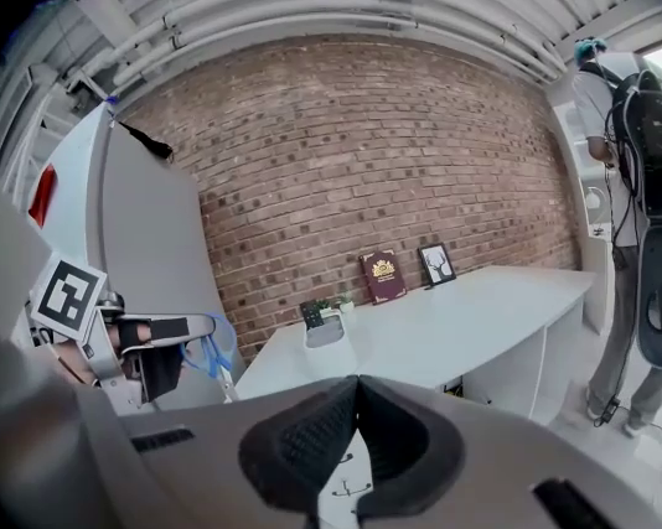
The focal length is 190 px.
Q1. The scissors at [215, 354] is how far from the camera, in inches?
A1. About 8.1 inches

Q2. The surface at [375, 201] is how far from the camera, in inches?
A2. About 34.5 inches

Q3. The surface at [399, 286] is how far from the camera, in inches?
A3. About 30.9 inches

